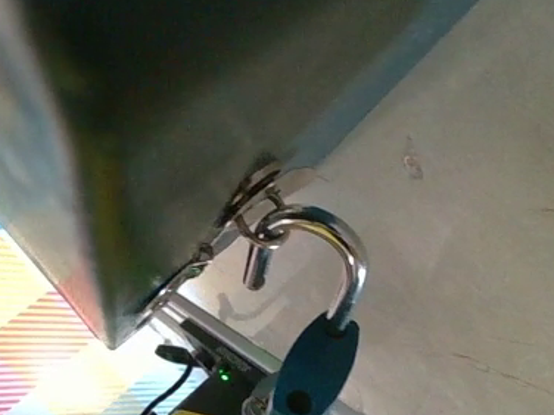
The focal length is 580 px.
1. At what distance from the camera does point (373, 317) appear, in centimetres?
Approximately 20.3 cm
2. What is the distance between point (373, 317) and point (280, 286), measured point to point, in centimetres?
Approximately 6.5 cm
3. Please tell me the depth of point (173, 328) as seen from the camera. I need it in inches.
Approximately 21.2 in
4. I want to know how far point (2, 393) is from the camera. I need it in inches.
Approximately 25.7 in
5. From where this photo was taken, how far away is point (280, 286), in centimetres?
Approximately 26.0 cm
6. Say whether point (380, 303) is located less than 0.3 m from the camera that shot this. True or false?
True
